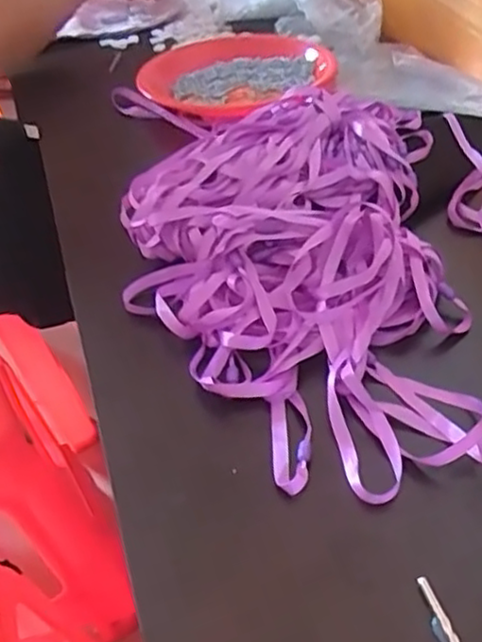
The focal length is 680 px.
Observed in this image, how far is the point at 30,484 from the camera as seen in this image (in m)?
0.92

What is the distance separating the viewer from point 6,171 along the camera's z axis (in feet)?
3.96

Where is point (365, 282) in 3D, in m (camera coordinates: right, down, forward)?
(0.096, -0.029, 0.513)

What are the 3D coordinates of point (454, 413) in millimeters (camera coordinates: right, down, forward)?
(149, 64, 453)

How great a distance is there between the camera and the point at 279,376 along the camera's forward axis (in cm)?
47.9

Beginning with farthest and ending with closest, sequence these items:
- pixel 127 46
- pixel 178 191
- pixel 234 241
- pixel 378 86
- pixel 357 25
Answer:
1. pixel 127 46
2. pixel 357 25
3. pixel 378 86
4. pixel 178 191
5. pixel 234 241

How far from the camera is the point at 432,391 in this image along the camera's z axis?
18.44 inches

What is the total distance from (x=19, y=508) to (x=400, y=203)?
0.64m

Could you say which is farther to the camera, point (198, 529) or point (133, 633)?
point (133, 633)

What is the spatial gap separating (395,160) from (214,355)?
0.27 m

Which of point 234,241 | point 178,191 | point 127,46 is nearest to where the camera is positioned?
point 234,241

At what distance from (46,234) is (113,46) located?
0.986ft

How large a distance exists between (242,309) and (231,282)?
1.17 inches

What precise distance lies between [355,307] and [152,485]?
0.646 feet

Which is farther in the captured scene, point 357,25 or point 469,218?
point 357,25

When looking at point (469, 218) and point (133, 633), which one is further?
point (133, 633)

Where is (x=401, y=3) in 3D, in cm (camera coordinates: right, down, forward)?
(22.3, -43.3, 94.4)

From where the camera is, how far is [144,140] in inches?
34.31

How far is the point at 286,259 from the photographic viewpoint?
55.2 centimetres

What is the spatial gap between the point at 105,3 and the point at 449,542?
1.02m

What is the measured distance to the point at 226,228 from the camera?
553 mm

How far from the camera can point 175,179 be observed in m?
0.61

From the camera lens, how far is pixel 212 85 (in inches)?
35.29
